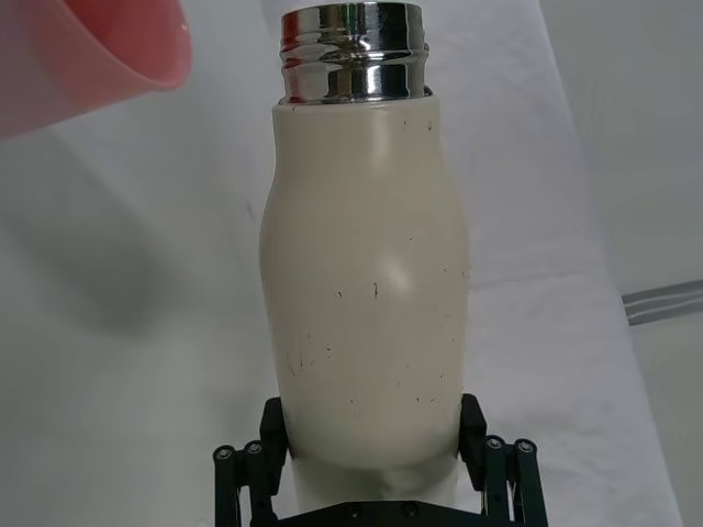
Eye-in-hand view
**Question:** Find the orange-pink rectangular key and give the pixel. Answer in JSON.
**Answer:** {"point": null}

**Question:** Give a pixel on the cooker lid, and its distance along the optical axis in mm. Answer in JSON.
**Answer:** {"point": null, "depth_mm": null}

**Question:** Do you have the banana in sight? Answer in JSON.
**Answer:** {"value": false}

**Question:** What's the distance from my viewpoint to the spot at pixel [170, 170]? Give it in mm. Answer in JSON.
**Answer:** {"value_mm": 268}

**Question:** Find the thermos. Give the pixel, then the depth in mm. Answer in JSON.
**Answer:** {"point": [368, 286], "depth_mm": 117}

